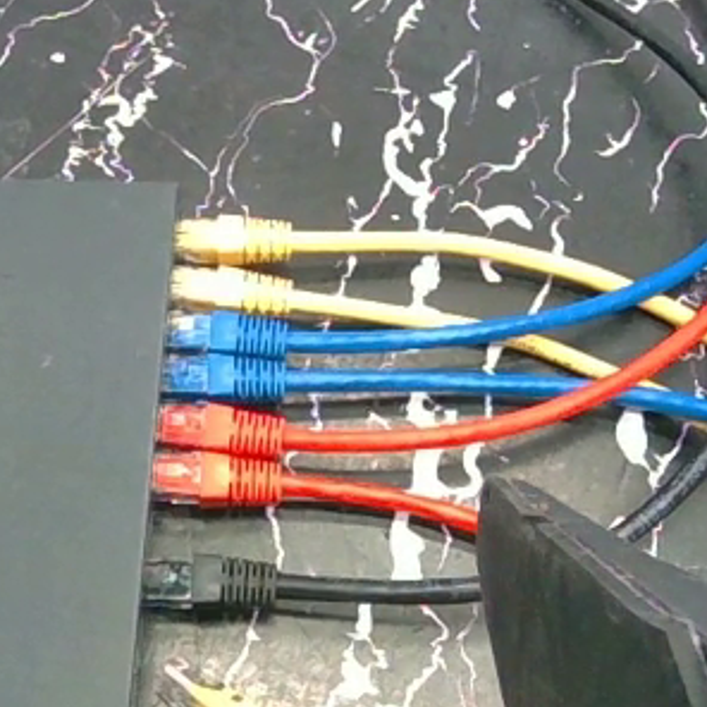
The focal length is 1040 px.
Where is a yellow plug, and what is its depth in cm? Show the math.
Pixel: (218, 237)
Edge pixels: (177, 240), (290, 240)
Size in pixels = 290 - 177 = 113 px
Physical size ~ 3.3 cm
Depth = focal length * physical size / size in pixels = 1040 * 3.3 / 113 = 30.4 cm
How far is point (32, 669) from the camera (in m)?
0.246
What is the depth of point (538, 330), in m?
0.297
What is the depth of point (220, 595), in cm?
26.1
